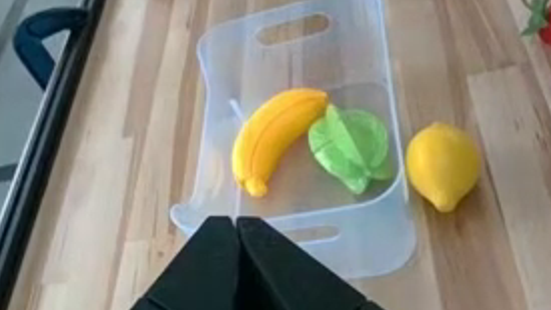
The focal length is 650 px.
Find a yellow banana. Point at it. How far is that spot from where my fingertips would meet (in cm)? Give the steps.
Where the fingertips would meet: at (245, 250), depth: about 11.0 cm
Yellow banana: at (285, 119), depth: about 46.5 cm
Ahead = object depth - fingertip depth = 46.5 - 11.0 = 35.5 cm
Right of the fingertips: about 6.1 cm
Down from the fingertips: about -3.2 cm
Straight-line distance = sqrt(ahead^2 + right^2 + down^2) = sqrt(35.5^2 + 6.1^2 + (-3.2)^2) = 36.2 cm
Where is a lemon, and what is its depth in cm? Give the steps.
Pixel: (445, 163)
Opposite edges: (414, 138), (471, 189)
Size in pixels = sqrt((471 - 414)^2 + (189 - 138)^2) = 76 px
True size: about 4.5 cm
Distance = focal length * true size / size in pixels = 650 * 4.5 / 76 = 38.5 cm
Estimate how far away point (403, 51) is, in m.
0.519
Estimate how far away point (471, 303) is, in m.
0.357
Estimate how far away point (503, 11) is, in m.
0.500
